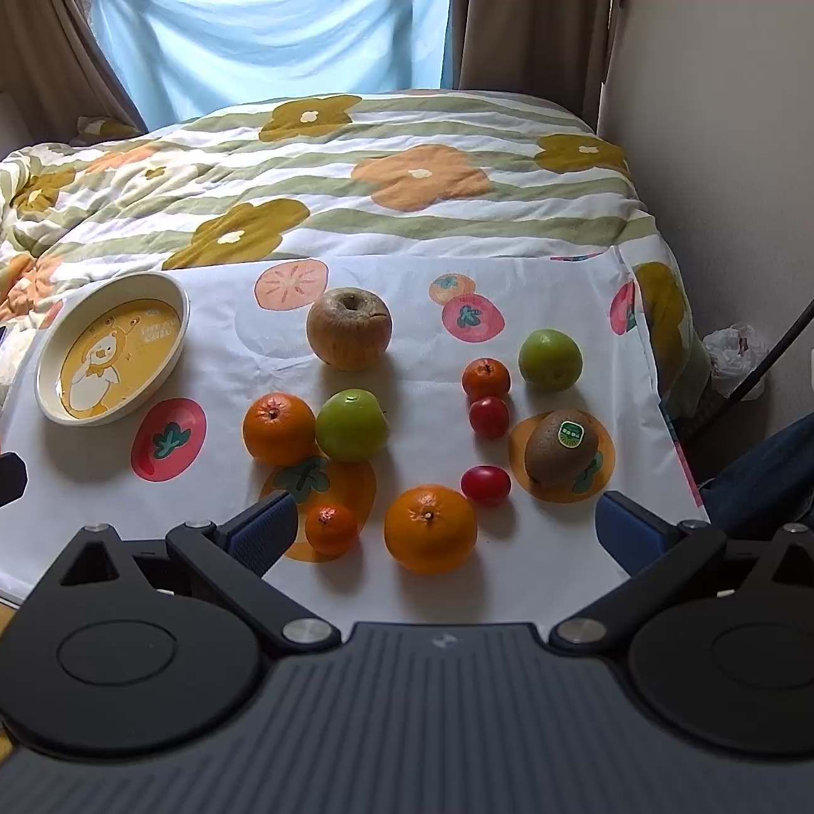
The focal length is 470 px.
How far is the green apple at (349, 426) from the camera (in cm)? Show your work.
Real size: about 5.1 cm
Edge pixels: (335, 394), (364, 459)
Size in the image = sqrt((364 - 335)^2 + (459 - 394)^2) = 71 px
Depth = focal length * real size / size in the image = 470 * 5.1 / 71 = 33.8 cm
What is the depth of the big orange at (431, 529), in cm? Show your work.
Real size: about 5.9 cm
Edge pixels: (384, 529), (476, 529)
Size in the image = 476 - 384 = 92 px
Depth = focal length * real size / size in the image = 470 * 5.9 / 92 = 30.1 cm
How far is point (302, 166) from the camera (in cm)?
93.8
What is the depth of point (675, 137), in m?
0.931
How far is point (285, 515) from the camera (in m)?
0.118
